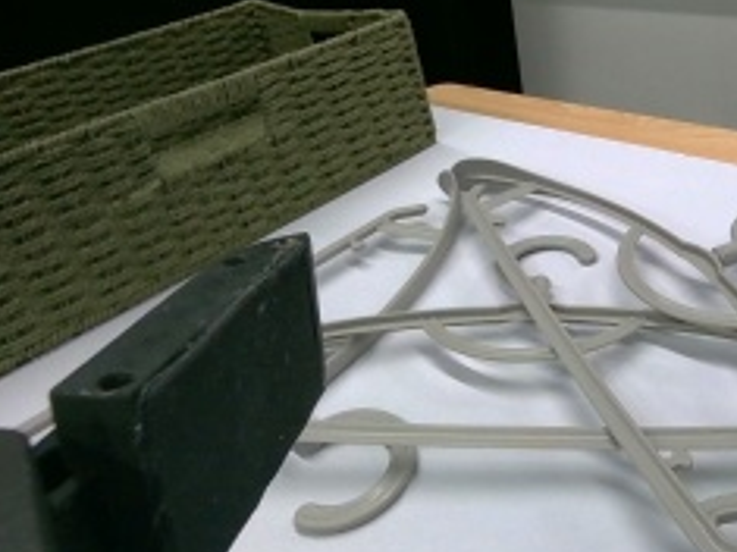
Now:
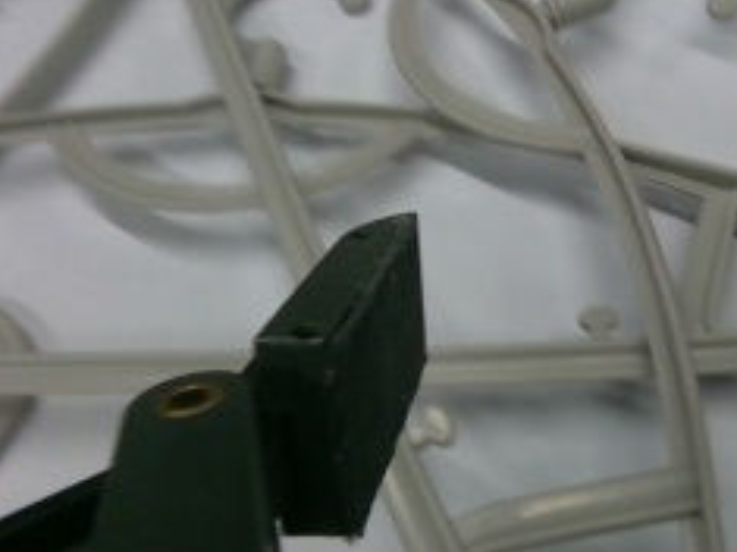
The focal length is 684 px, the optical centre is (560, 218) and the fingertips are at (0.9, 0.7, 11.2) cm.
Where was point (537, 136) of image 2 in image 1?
[721, 320]
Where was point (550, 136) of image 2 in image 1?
[729, 320]
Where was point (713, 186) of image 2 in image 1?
out of view
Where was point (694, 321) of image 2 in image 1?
out of view
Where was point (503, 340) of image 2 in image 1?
[711, 425]
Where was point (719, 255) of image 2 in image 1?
out of view
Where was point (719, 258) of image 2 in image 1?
out of view
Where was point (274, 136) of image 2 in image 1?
[558, 322]
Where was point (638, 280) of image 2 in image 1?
out of view
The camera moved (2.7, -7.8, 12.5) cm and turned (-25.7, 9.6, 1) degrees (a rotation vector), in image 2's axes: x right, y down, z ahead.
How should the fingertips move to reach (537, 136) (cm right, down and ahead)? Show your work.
Match in image 1: (721, 320)
Lens distortion: small
Without the rotation = (721, 320) rotated by (25.7, -9.6, -1) degrees = (604, 5)
Disparity in y = 5 - 136 = -131 px
Pixels from centre = 5 - 218 = -213 px
Depth = (focal length * move down - pixels from centre * move ahead) / disparity = (684 * (-7.8) - (-213) * 12.5) / (-131) = (-5335.2 - (-2662.5)) / (-131) = -2672.7 / (-131) = 20.4 cm
Right of the camera = (x - centre x) * depth / focal length = (537 - 560) * 20.4 / 684 = -0.7 cm
Down from the camera = (y - centre y) * depth / focal length = (136 - 218) * 20.4 / 684 = -2.4 cm
Offset = (right, down, depth) - fingertips = (-0.7, -2.4, 20.4) - (0.9, 0.7, 11.2) = (-1.6, -3.1, 9.2) cm
Would closing now pinch that exact spot? no
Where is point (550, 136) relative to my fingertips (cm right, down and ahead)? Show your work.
Match in image 1: (729, 320)
Lens distortion: small
Without the rotation = (729, 320) rotated by (25.7, -9.6, -1) degrees = (612, 5)
Disparity in y = 5 - 136 = -131 px
Pixels from centre = 5 - 218 = -213 px
Depth = (focal length * move down - pixels from centre * move ahead) / disparity = (684 * (-7.8) - (-213) * 12.5) / (-131) = (-5335.2 - (-2662.5)) / (-131) = -2672.7 / (-131) = 20.4 cm
Right of the camera = (x - centre x) * depth / focal length = (550 - 560) * 20.4 / 684 = -0.3 cm
Down from the camera = (y - centre y) * depth / focal length = (136 - 218) * 20.4 / 684 = -2.4 cm
Offset = (right, down, depth) - fingertips = (-0.3, -2.4, 20.4) - (0.9, 0.7, 11.2) = (-1.2, -3.1, 9.2) cm
Would closing now pinch that exact spot? no
